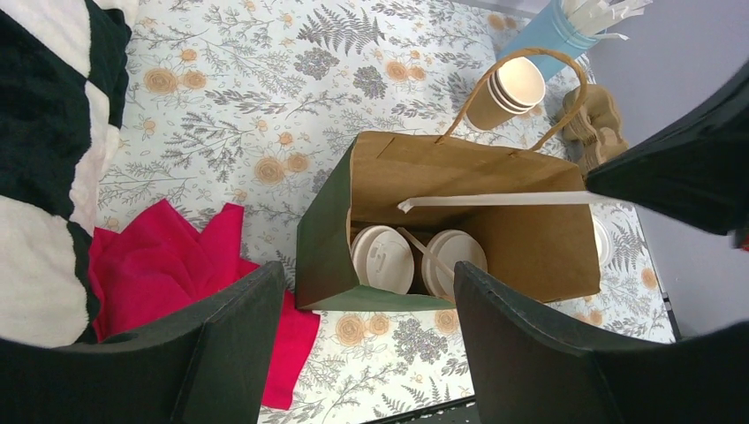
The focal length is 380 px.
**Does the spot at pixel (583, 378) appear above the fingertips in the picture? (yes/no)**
No.

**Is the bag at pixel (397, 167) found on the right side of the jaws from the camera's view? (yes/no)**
yes

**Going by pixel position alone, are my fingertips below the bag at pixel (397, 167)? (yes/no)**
Yes.

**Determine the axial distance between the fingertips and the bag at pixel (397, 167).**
Estimated 6.7in.

